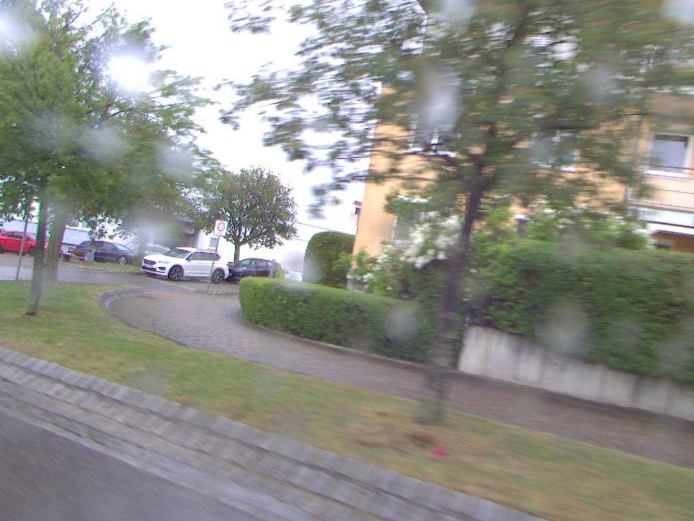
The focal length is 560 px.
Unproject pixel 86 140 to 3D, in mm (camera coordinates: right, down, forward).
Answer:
(-3718, -1651, 8782)

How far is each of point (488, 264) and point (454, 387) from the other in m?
2.54

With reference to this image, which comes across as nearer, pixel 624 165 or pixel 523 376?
pixel 624 165

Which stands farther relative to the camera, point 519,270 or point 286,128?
point 519,270

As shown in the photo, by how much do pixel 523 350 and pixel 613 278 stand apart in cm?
200

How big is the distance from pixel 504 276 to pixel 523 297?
0.51m

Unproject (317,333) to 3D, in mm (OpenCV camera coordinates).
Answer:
(-590, 1473, 11745)

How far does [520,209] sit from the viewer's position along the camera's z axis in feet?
11.8

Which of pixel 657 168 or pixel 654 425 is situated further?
pixel 654 425

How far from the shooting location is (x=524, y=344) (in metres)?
9.11

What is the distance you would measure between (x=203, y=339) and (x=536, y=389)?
6074 mm

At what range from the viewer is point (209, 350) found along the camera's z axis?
9.62 metres

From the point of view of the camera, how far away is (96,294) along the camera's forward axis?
14350 mm

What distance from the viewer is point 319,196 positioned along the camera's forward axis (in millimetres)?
4964

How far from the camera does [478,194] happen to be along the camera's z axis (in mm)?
5017

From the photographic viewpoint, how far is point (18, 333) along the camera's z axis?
818 cm

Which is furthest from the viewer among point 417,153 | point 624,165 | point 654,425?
point 654,425

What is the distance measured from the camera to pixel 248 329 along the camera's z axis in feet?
43.5

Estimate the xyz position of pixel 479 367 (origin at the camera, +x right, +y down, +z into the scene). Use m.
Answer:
(2.34, 1.82, 9.55)

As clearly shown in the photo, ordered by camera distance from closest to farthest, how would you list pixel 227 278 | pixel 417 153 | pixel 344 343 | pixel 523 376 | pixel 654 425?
pixel 417 153 → pixel 654 425 → pixel 523 376 → pixel 344 343 → pixel 227 278

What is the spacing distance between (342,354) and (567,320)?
432 centimetres

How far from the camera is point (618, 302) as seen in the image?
7731 mm

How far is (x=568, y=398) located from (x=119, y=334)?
23.3 feet
